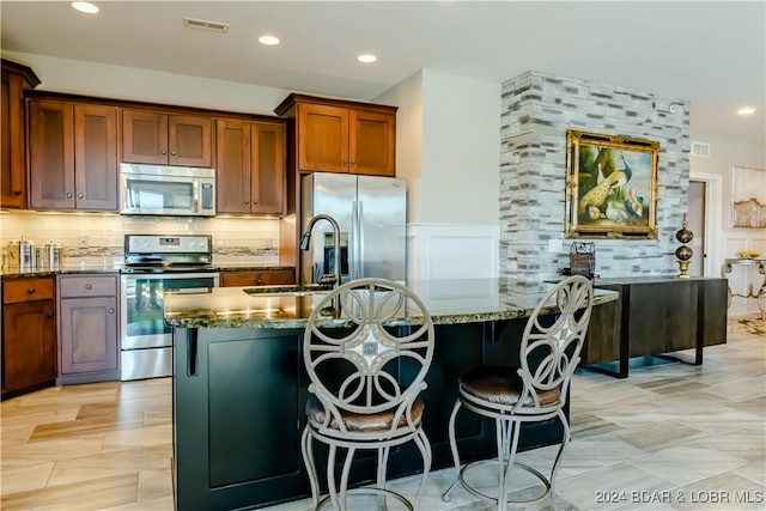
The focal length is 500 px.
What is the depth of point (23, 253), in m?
3.996
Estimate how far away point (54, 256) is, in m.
4.156
